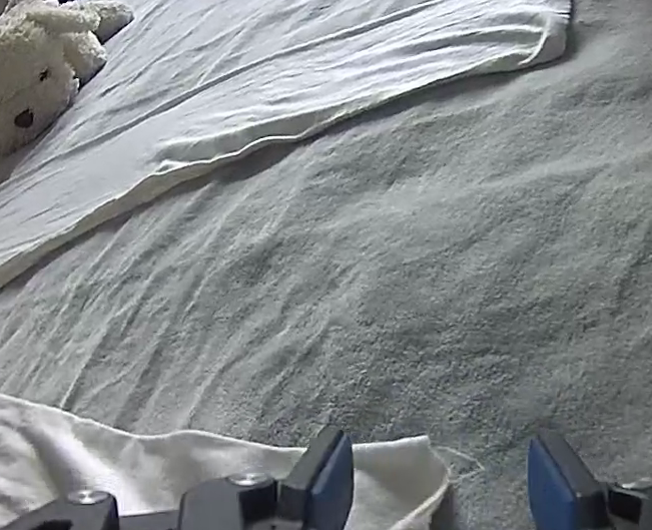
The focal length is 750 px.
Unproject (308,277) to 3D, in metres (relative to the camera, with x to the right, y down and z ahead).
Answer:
(-0.006, 0.004, 0.264)

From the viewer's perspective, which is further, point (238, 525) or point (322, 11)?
point (322, 11)

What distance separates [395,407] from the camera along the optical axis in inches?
7.81

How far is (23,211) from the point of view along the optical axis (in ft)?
1.707

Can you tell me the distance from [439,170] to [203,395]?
0.395 feet

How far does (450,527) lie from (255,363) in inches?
3.97

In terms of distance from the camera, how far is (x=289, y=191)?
1.049ft

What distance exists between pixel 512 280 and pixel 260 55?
334mm

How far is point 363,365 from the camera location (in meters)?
0.215

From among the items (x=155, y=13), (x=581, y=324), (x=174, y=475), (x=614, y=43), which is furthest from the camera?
(x=155, y=13)

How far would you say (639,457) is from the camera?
0.487 ft

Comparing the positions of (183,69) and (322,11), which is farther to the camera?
(183,69)

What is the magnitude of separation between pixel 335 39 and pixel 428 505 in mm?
337

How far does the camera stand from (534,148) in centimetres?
25.5

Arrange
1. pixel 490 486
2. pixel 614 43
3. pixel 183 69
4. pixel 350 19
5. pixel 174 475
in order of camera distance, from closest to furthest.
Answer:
pixel 490 486
pixel 174 475
pixel 614 43
pixel 350 19
pixel 183 69

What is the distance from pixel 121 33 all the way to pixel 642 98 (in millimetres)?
752

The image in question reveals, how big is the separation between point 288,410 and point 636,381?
0.101 m

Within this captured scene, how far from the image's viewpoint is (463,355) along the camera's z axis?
0.199 meters

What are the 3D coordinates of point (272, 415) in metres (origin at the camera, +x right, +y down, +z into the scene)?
(-0.016, 0.044, 0.218)

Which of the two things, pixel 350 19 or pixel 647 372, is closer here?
pixel 647 372

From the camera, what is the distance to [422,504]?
165 millimetres

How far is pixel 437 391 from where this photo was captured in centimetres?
19.5

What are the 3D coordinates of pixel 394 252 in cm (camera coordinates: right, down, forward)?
(2.2, -0.4, 24.7)
